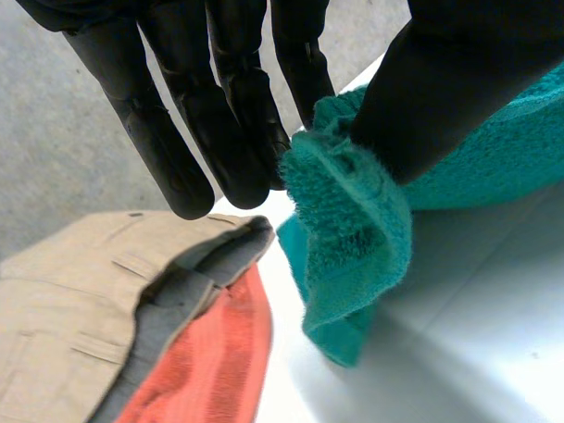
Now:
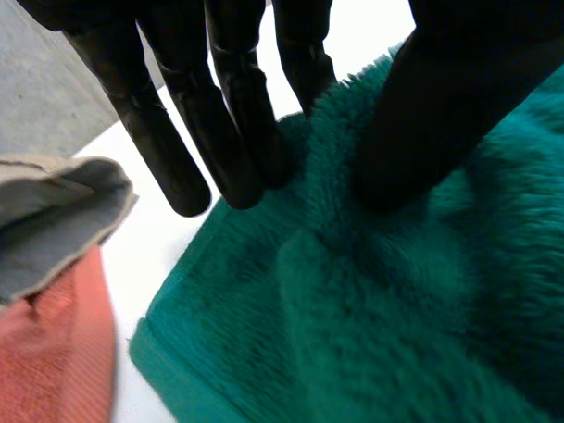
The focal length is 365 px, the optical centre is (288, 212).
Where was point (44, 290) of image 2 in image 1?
[233, 284]
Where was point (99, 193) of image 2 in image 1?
[253, 231]
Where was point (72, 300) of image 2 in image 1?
[247, 290]
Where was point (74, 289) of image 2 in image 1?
[247, 285]
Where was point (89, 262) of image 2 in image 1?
[252, 271]
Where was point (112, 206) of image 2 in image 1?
[261, 240]
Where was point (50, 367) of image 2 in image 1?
[246, 317]
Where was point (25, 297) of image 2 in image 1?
[226, 286]
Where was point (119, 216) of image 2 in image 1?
[266, 245]
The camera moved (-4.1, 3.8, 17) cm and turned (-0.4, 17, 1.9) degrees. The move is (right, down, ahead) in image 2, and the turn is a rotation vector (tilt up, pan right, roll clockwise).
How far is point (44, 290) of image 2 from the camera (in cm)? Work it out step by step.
In image 1: (233, 284)
Lens distortion: small
Corrected for the turn = (233, 284) rotated by (0.4, -17, -1.9) degrees = (116, 292)
Parallax in x = 116 - 44 = 72 px
Pixels from centre = 116 - 288 = -172 px
Depth = (focal length · move right - pixels from centre · move ahead) / parallax = (365 · (-4.1) - (-172) · 17) / 72 = (-1496.5 - (-2924)) / 72 = 1427.5 / 72 = 19.8 cm
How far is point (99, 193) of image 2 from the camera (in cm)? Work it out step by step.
In image 1: (253, 231)
Lens distortion: small
Corrected for the turn = (253, 231) rotated by (0.4, -17, -1.9) degrees = (138, 233)
Parallax in y = 233 - 193 = 40 px
Pixels from centre = 233 - 212 = 21 px
Depth = (focal length · move down - pixels from centre · move ahead) / parallax = (365 · 3.8 - 21 · 17) / 40 = (1387 - 357) / 40 = 1030 / 40 = 25.8 cm
